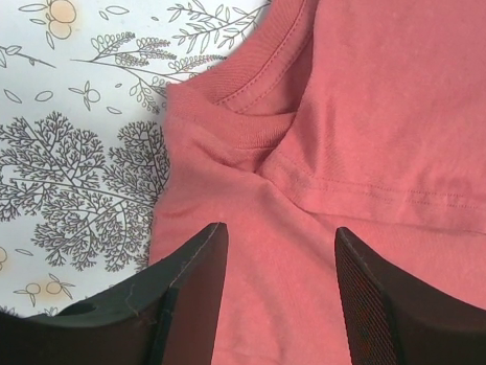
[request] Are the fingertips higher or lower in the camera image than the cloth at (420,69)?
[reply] Lower.
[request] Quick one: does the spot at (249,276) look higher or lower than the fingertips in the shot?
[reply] Lower.
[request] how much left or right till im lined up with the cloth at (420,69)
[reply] Right by 0.081 meters.
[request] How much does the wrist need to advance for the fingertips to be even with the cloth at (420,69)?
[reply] 0.120 meters.
